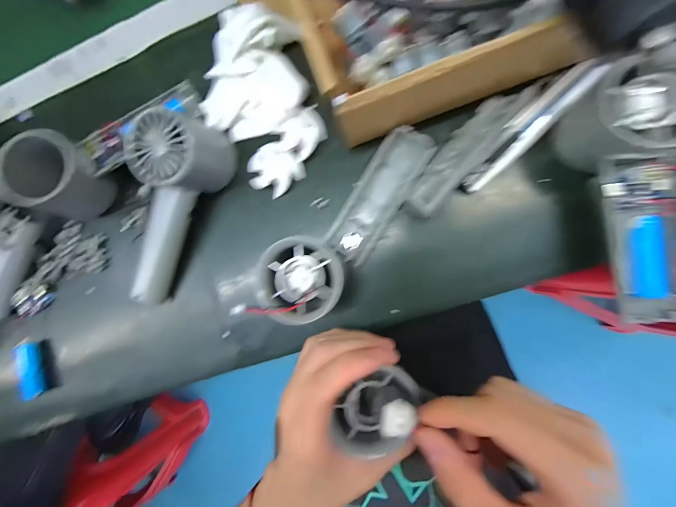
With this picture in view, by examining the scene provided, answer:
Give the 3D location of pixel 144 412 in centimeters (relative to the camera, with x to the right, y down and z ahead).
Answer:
(-60.9, 49.9, 91.0)

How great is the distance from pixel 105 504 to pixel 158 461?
0.477ft

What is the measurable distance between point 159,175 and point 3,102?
24.7 centimetres

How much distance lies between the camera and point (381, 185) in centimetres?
23.4

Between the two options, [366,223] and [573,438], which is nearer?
[573,438]

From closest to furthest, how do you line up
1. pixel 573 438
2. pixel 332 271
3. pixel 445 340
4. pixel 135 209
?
pixel 573 438 → pixel 332 271 → pixel 135 209 → pixel 445 340

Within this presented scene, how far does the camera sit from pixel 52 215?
269mm

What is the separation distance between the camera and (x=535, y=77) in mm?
214

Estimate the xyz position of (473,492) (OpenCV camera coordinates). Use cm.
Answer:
(6.7, 11.8, 14.2)

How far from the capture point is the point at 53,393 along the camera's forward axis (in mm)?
279

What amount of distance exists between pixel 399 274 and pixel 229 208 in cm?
16.3

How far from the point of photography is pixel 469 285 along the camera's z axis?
24.2 centimetres

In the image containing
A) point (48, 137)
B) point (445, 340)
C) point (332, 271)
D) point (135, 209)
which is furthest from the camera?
point (445, 340)

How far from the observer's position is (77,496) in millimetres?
685

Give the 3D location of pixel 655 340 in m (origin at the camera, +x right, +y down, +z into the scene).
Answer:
(0.825, 0.225, 0.753)

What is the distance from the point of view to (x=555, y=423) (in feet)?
0.45

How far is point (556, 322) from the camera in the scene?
1.00m

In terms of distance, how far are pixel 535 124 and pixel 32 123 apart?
0.46 m

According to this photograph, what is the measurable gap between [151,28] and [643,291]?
449 mm

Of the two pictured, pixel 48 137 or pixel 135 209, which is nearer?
pixel 48 137

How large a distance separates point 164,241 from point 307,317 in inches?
5.77

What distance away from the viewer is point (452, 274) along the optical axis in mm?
249

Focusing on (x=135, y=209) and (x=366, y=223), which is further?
(x=135, y=209)
